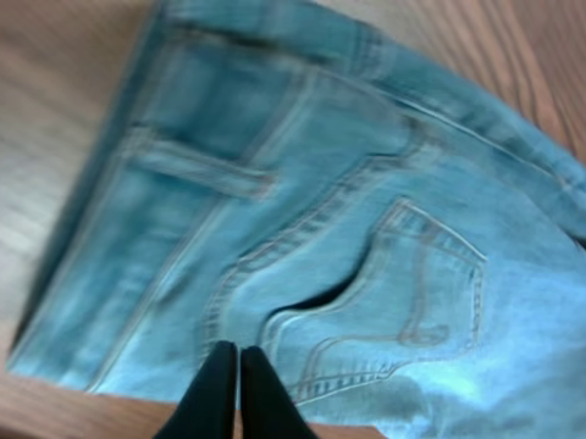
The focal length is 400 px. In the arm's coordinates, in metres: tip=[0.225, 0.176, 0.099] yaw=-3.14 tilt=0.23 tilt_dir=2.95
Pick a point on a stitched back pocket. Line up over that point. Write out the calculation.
Stitched back pocket: at (401, 321)
Where the gripper would land: (188, 183)
Gap right in the image ≈ 0.135 m
Gap up in the image ≈ -0.109 m
Image right, in the arm's axes = (cos(yaw), sin(yaw)) = (cos(-3.14), sin(-3.14)) = (-1.000, -0.002)
Image up, in the arm's axes = (-sin(yaw), cos(yaw)) = (0.002, -1.000)
Move = gap right × image right + gap up × image up = 0.135 × (-1.000, -0.002) + (-0.109) × (0.002, -1.000) = (-0.135, 0.109) m
Goal = tip + move = (0.225, 0.176) + (-0.135, 0.109) = (0.090, 0.285) m
Length of the move = √((-0.135)² + 0.109²) = 0.174 m
Lined up to begin with (within 0.02 m)? 0.174 ≥ 0.02, so no
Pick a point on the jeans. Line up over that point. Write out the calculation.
Jeans: at (330, 214)
Where the gripper would land: (188, 183)
Gap right in the image ≈ 0.075 m
Gap up in the image ≈ -0.024 m
Image right, in the arm's axes = (cos(yaw), sin(yaw)) = (cos(-3.14), sin(-3.14)) = (-1.000, -0.002)
Image up, in the arm's axes = (-sin(yaw), cos(yaw)) = (0.002, -1.000)
Move = gap right × image right + gap up × image up = 0.075 × (-1.000, -0.002) + (-0.024) × (0.002, -1.000) = (-0.075, 0.024) m
Goal = tip + move = (0.225, 0.176) + (-0.075, 0.024) = (0.150, 0.200) m
Length of the move = √((-0.075)² + 0.024²) = 0.079 m
Lined up to begin with (within 0.02 m)? 0.079 ≥ 0.02, so no
